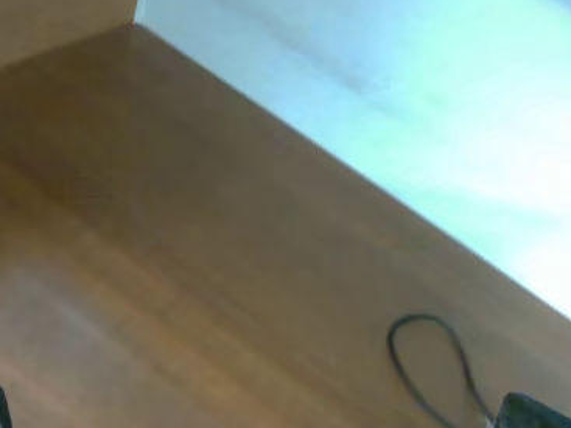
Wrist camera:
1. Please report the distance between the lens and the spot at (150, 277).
about 54.7 centimetres
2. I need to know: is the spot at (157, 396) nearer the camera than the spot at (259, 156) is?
yep
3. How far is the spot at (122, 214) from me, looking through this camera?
about 59.1 centimetres
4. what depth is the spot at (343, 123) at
about 83.6 centimetres
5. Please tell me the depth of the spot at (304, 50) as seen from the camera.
about 80.2 centimetres
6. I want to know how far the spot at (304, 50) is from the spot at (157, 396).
about 56.4 centimetres
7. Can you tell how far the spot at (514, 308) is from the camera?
about 79.0 centimetres
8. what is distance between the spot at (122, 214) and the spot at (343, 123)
about 40.4 centimetres
